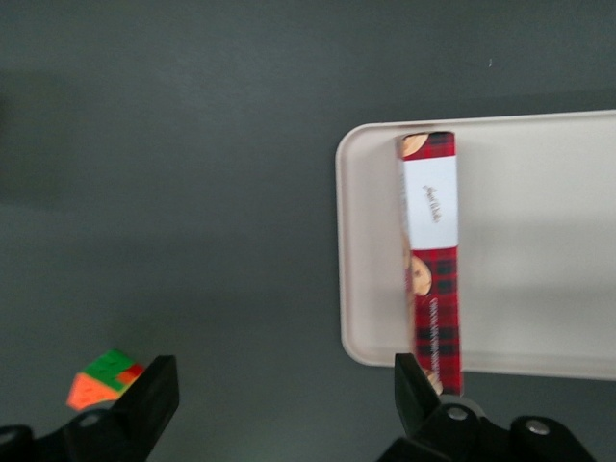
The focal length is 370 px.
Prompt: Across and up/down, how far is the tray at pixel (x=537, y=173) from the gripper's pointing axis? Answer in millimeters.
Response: It's 229 mm right and 79 mm up.

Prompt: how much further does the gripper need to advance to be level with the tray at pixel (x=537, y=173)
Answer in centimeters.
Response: Close to 20.4 cm.

